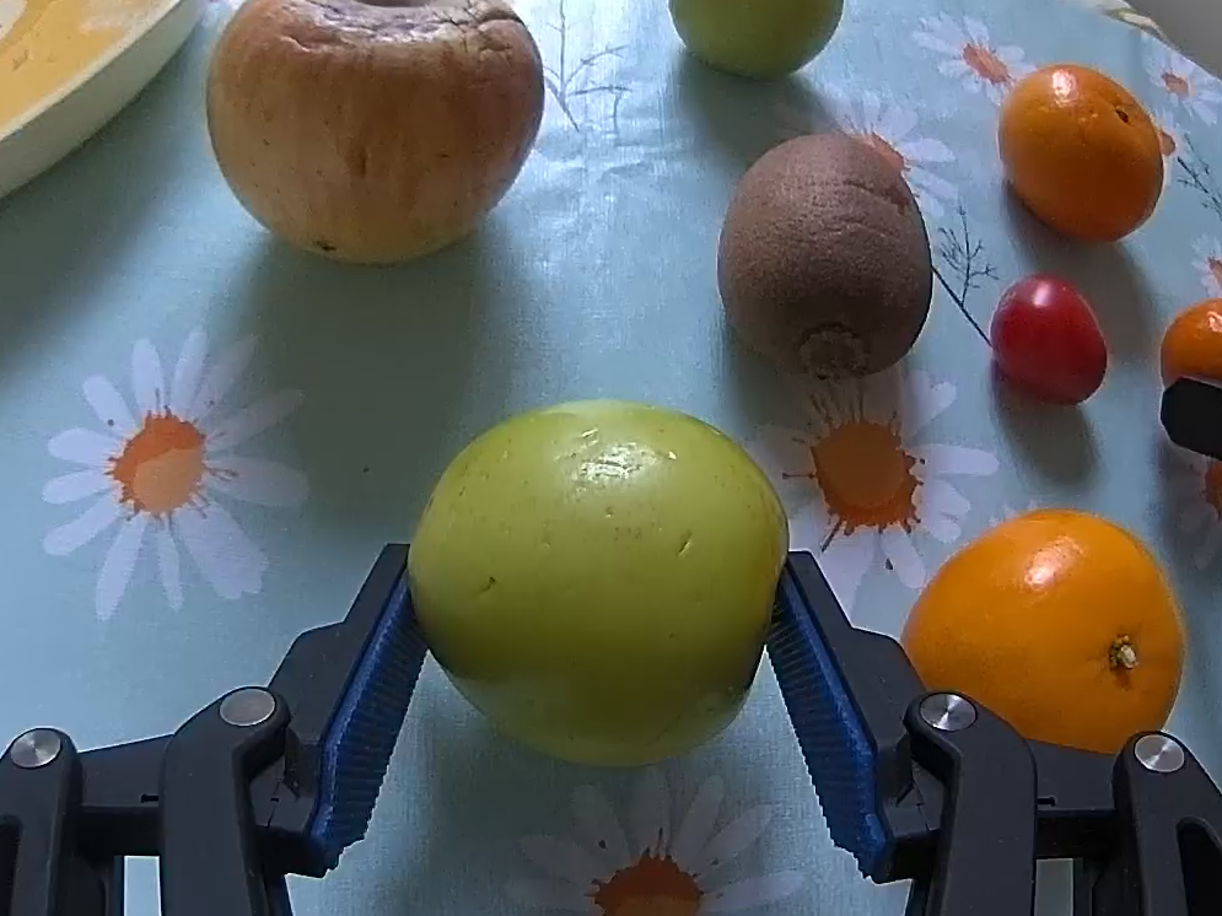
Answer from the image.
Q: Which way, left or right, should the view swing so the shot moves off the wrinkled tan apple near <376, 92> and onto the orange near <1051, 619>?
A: right
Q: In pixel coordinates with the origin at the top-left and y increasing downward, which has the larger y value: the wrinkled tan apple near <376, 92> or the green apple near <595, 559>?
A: the green apple
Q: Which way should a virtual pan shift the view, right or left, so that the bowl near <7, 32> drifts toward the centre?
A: left
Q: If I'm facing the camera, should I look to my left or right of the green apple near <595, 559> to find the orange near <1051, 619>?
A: left
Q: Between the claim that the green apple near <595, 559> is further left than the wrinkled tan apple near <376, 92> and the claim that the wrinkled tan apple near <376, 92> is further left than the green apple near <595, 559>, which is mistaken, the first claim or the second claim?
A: the first claim
